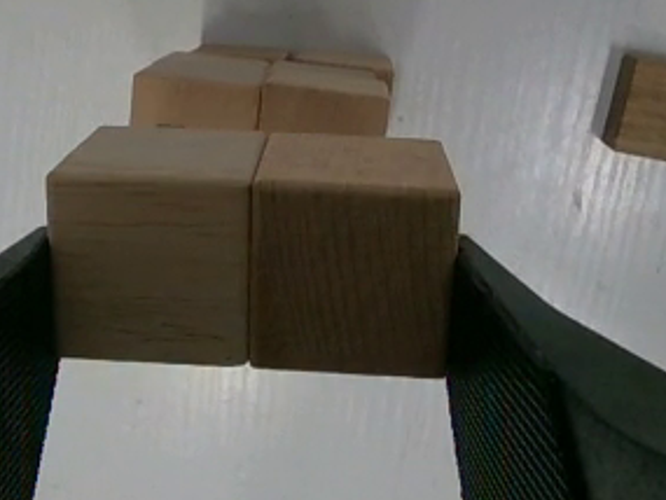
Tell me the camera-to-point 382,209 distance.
approximately 5.2 in
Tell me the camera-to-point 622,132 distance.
approximately 11.1 in
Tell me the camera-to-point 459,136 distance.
approximately 11.8 in
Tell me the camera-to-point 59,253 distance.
approximately 5.3 in
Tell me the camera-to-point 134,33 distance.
approximately 11.5 in
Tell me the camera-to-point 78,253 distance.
approximately 5.3 in
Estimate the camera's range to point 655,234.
approximately 12.1 in
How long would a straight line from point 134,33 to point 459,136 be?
approximately 4.4 in
